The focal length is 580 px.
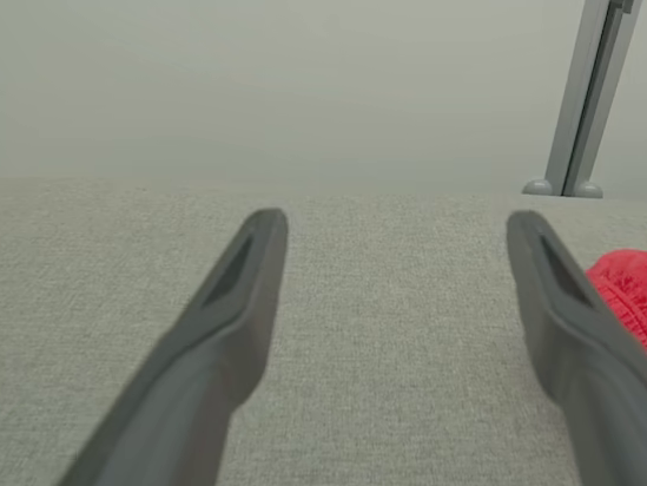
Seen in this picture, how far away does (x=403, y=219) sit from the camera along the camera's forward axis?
1.339ft

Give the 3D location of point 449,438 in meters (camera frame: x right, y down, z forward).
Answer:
(0.054, 0.083, 0.249)

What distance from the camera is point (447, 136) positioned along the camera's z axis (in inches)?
28.62

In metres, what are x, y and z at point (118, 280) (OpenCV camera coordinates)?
(-0.115, 0.020, 0.352)

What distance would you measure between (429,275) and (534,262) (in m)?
0.266

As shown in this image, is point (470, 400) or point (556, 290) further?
point (470, 400)

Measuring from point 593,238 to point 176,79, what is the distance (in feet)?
1.766

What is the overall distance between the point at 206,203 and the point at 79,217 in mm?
83

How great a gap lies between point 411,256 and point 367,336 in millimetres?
81

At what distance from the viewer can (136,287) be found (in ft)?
1.132

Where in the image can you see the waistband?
(642, 321)

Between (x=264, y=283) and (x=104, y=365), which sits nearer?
(x=264, y=283)

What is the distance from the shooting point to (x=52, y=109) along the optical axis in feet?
2.507

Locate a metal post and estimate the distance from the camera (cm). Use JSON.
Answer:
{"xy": [618, 18], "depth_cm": 62.4}

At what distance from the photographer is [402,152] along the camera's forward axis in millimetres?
745

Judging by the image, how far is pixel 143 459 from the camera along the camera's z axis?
0.068 metres

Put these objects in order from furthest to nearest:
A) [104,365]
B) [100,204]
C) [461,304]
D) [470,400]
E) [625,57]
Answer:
[625,57] > [100,204] > [461,304] > [104,365] > [470,400]

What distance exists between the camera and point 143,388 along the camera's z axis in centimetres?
7.6

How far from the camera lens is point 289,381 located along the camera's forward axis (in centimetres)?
27.8
